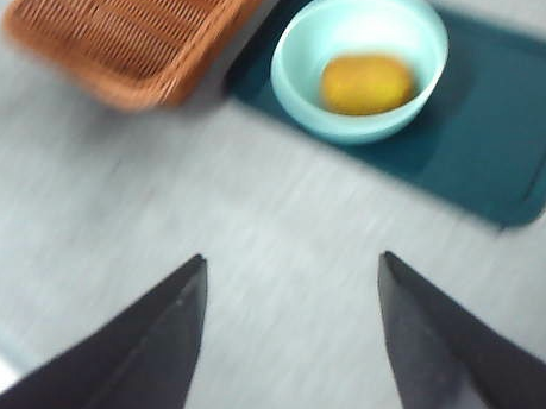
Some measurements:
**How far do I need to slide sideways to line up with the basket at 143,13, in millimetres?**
left by 140 mm

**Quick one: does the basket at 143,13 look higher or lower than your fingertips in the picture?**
higher

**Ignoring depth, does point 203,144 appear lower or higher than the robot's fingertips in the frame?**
higher

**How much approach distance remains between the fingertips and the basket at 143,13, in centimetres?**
41.8 cm

